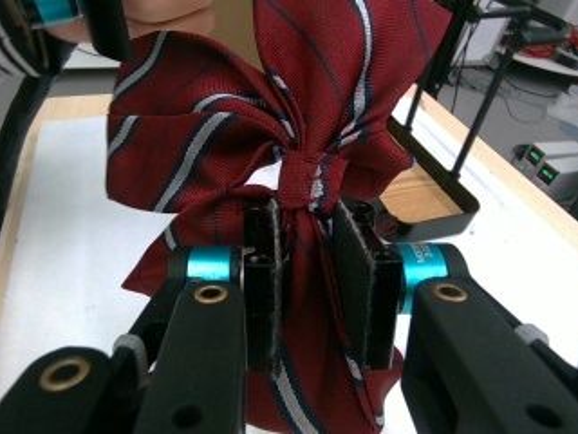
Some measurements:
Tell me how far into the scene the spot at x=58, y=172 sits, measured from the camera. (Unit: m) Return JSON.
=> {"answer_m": 0.384}
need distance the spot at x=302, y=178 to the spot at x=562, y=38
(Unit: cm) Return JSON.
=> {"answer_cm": 27.4}
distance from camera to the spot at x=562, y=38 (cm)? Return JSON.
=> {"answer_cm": 26.7}
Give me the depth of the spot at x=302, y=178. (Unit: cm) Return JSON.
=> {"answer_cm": 8.8}
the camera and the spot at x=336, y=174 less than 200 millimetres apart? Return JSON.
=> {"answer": true}
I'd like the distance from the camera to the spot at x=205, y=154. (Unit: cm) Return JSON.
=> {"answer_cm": 9.8}
